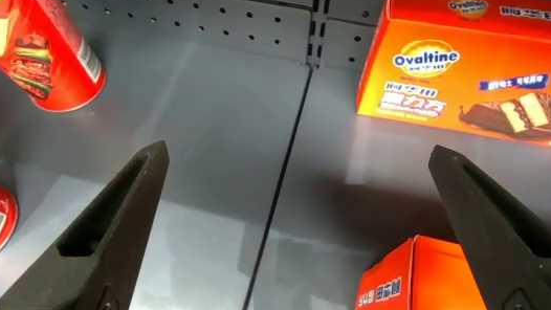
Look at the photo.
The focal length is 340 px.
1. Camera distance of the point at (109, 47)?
36.4 centimeters
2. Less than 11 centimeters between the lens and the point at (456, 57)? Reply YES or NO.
NO
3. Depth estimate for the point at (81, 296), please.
6.7 centimeters
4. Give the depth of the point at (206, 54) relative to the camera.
36.1 centimeters
